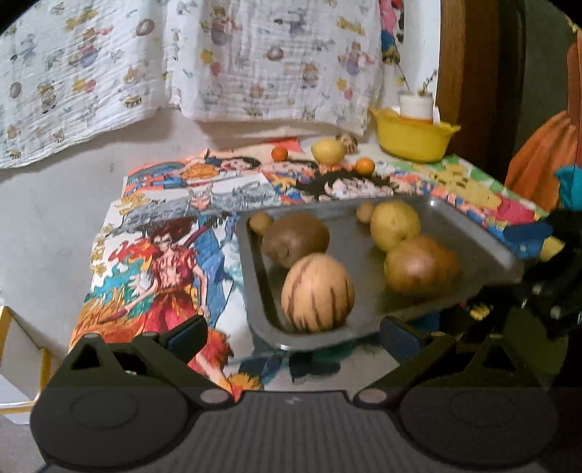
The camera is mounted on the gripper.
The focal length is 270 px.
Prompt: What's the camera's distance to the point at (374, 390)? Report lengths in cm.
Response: about 6.0 centimetres

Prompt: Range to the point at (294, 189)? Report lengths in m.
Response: about 0.404 metres

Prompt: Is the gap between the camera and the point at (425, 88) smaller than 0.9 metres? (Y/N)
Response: Y

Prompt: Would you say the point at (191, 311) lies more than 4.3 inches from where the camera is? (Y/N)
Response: Y

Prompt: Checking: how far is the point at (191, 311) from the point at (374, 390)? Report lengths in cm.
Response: about 18.6 centimetres

